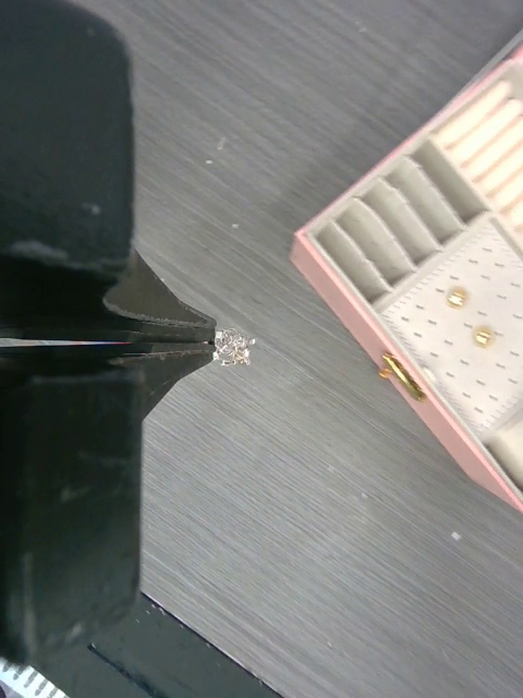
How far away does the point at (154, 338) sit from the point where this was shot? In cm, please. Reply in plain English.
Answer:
Measured from the camera, the point at (154, 338) is 9.1 centimeters away.
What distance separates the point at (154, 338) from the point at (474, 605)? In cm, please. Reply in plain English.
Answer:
Going straight from the point at (154, 338) to the point at (474, 605) covers 38.1 centimeters.
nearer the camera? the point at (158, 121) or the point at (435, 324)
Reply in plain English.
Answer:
Between the point at (158, 121) and the point at (435, 324), the one more in the foreground is the point at (435, 324).
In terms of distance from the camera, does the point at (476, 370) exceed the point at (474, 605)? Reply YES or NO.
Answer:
NO.
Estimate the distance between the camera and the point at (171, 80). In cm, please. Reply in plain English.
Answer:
Relative to the camera, the point at (171, 80) sits at a depth of 34.3 centimeters.
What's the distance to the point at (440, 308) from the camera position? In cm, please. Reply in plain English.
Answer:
Seen from the camera, the point at (440, 308) lies at a depth of 26.3 centimeters.
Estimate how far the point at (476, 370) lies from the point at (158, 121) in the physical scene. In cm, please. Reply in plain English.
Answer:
Going straight from the point at (158, 121) to the point at (476, 370) covers 30.4 centimeters.
